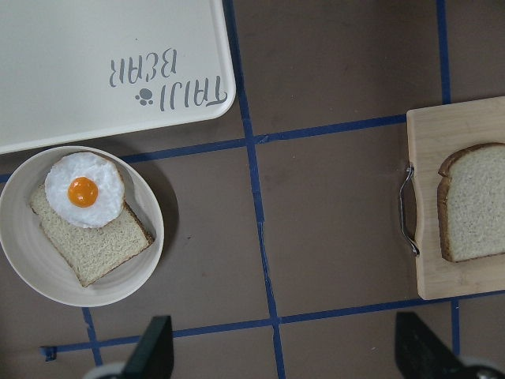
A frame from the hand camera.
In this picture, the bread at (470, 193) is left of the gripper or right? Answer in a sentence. The answer is right.
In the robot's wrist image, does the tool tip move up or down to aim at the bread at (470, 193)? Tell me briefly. Up, in its own frame.
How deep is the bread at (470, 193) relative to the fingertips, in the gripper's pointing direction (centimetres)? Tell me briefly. Still 27 cm.
